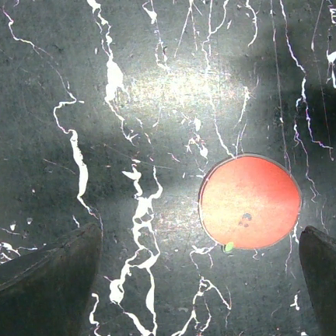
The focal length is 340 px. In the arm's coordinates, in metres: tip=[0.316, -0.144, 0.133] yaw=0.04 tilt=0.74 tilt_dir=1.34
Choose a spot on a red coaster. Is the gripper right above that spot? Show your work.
Red coaster: pixel (250, 203)
Going straight down, the gripper lands at: (166, 188)
Error right in the image ≈ 0.068 m
Error up in the image ≈ -0.015 m
Image right, in the arm's axes = (cos(yaw), sin(yaw)) = (cos(0.04), sin(0.04)) = (0.999, 0.040)
Image up, in the arm's axes = (-sin(yaw), cos(yaw)) = (-0.040, 0.999)
Move = error right × image right + error up × image up = 0.068 × (0.999, 0.040) + (-0.015) × (-0.040, 0.999) = (0.069, -0.012) m
New position = tip + move = (0.316, -0.144) + (0.069, -0.012) = (0.385, -0.156) m
Distance to move = √(0.069² + (-0.012)²) = 0.070 m
Lined up (within 0.02 m)? 0.070 ≥ 0.02, so no
